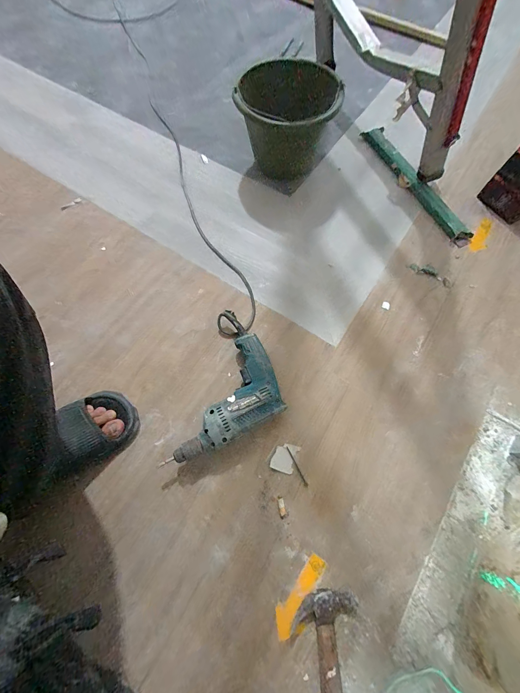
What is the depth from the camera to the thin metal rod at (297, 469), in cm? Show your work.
Edge pixels: (286, 445), (307, 488)
Physical size across the line of sight: about 8.6 cm
Apparent size = sqrt((307 - 286)^2 + (488 - 445)^2) = 48 px
Focal length: about 280 px
Distance from the camera = focal length * physical size / apparent size = 280 * 8.6 / 48 = 50.2 cm
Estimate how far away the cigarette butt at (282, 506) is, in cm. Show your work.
Edge pixels: (278, 496), (284, 518)
Physical size across the line of sight: about 4.0 cm
Apparent size = sqrt((284 - 278)^2 + (518 - 496)^2) = 23 px
Distance from the camera = focal length * physical size / apparent size = 280 * 4.0 / 23 = 48.7 cm
